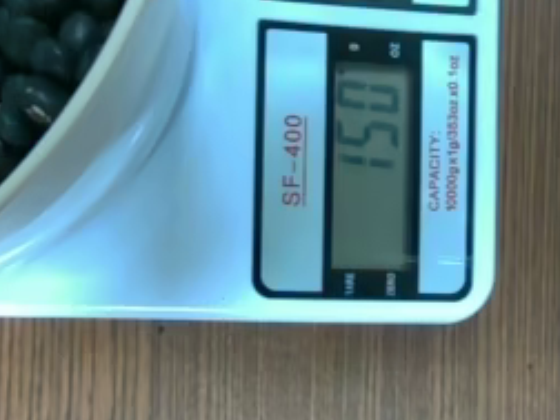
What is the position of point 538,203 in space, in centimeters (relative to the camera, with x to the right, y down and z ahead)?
(7.2, -0.2, 19.7)

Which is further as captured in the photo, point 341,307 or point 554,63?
point 554,63

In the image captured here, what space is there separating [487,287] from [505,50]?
0.068 metres

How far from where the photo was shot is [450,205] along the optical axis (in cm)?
18.1

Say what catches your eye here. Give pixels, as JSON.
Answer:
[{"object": "bowl", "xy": [65, 207]}]

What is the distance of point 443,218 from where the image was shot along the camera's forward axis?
0.592 ft

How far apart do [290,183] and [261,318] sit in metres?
0.034

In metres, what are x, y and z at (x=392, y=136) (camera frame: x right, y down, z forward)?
(0.028, -0.018, 0.182)

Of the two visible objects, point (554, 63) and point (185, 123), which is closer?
point (185, 123)

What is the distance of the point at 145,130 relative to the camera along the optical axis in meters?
0.174

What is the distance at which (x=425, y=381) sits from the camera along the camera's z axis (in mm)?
194

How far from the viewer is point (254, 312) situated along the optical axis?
176 mm

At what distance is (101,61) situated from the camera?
100mm

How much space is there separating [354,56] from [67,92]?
0.244 ft

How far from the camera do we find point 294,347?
196mm

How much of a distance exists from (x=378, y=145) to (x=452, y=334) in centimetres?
5.7

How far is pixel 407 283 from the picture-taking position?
0.178 m
